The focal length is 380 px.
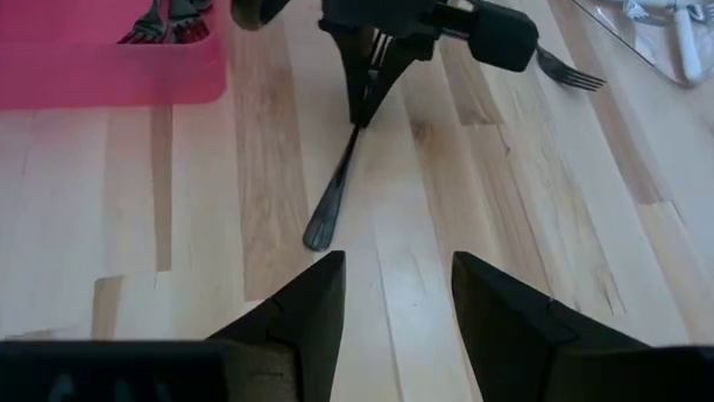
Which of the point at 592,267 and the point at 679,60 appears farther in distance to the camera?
the point at 679,60

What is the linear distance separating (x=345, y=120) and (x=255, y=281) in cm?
13.9

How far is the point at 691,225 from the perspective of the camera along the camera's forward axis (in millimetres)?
304

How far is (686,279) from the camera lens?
0.285m

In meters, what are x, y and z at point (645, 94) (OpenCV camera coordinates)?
(0.275, -0.101, 0.351)

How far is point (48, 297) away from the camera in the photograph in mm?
227

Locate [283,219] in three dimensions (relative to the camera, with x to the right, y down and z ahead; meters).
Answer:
(-0.051, 0.013, 0.263)

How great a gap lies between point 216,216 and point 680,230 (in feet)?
1.193

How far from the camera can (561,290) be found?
26.9 centimetres

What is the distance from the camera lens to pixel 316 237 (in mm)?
259

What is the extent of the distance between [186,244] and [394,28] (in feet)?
0.604

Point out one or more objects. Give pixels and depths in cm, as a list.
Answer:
- slim dark grey fork [326,213]: 26.7 cm

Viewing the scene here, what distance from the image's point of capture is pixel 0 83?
23.8 centimetres

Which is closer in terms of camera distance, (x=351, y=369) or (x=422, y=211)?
(x=351, y=369)

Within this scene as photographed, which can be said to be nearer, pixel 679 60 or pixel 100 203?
pixel 100 203

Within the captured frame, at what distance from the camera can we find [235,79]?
30.0 cm

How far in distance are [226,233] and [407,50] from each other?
0.563 feet

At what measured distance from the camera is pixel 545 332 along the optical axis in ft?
0.201
